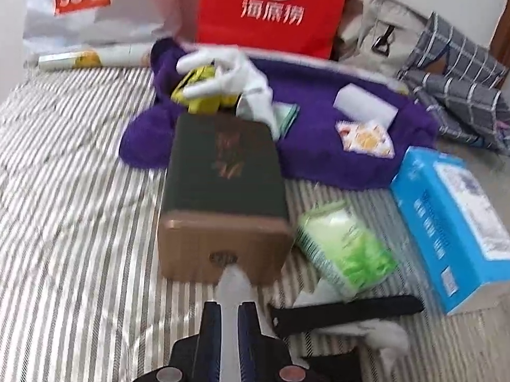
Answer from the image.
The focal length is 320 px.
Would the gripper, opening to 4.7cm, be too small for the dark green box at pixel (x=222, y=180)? Yes
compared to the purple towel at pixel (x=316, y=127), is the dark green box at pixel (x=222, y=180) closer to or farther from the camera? Closer
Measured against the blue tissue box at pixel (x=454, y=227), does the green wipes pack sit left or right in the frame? Left
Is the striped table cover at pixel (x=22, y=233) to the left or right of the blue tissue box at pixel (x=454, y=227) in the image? Left
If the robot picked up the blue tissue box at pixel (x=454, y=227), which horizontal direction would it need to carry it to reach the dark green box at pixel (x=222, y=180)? Left
